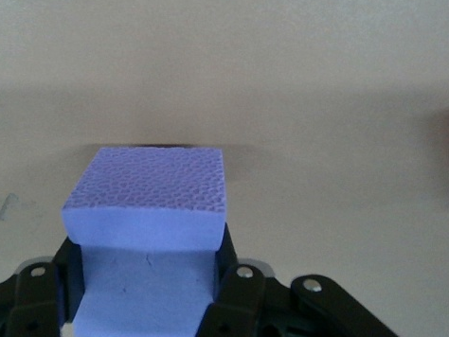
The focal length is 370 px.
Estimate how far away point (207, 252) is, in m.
0.129
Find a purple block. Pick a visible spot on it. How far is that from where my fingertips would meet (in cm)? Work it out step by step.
Where the fingertips would meet: at (150, 253), depth ≈ 16.4 cm
Purple block: at (139, 198), depth ≈ 13.1 cm
Ahead = object depth − fingertip depth = 13.1 − 16.4 = -3.3 cm
Right of the fingertips ≈ -0.2 cm
Down from the fingertips ≈ -3.2 cm
Straight-line distance = √(ahead² + right² + down²) = √((-3.3)² + (-0.2)² + (-3.2)²) = 4.6 cm
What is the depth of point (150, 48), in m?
0.198
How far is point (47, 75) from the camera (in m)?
0.202
